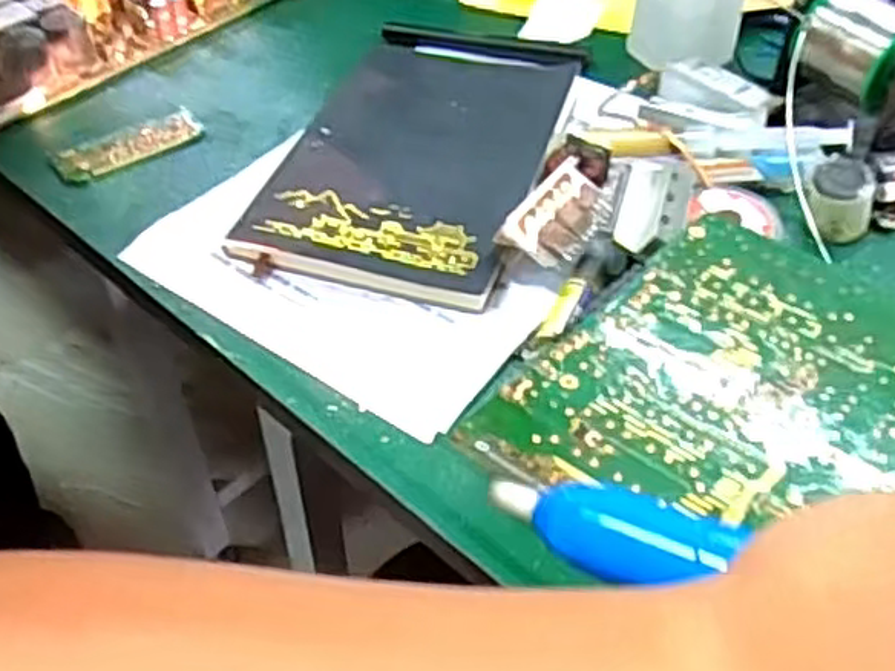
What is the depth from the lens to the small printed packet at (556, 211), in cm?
48.6
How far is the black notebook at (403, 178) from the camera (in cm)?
54.7
